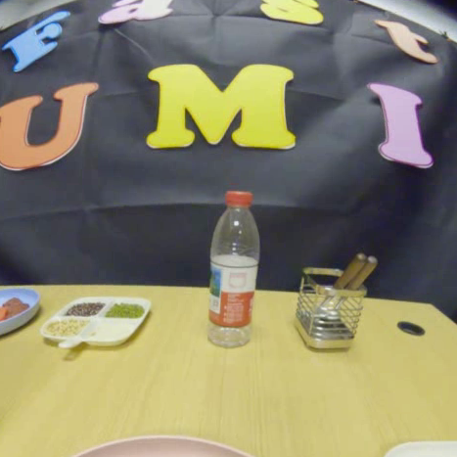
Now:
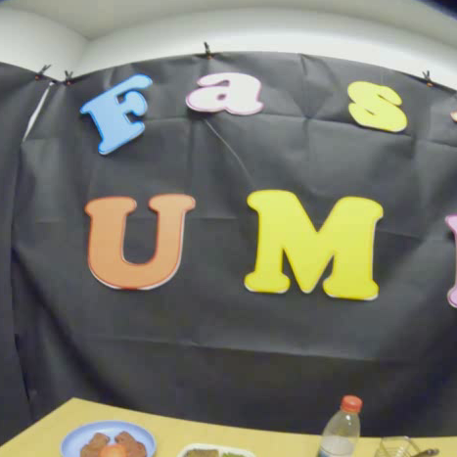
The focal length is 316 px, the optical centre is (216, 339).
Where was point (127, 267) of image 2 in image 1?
[30, 149]
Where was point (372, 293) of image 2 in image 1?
[288, 142]
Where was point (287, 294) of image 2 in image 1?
[192, 147]
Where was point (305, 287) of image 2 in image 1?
[212, 138]
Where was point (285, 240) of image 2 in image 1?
[187, 101]
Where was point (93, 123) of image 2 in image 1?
[12, 54]
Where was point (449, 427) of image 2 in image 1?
[404, 297]
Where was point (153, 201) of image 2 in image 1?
[57, 92]
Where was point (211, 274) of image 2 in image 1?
[113, 139]
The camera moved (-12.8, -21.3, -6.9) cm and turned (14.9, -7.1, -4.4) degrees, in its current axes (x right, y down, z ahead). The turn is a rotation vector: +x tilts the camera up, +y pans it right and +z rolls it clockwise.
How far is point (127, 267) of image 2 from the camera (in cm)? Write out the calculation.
Same point in image 1: (30, 149)
Lens distortion: too large to triangulate
Depth by eye ≈ 84.1 cm
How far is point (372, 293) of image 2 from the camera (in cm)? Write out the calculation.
Same point in image 1: (288, 142)
Lens distortion: too large to triangulate
Depth by eye ≈ 75.7 cm
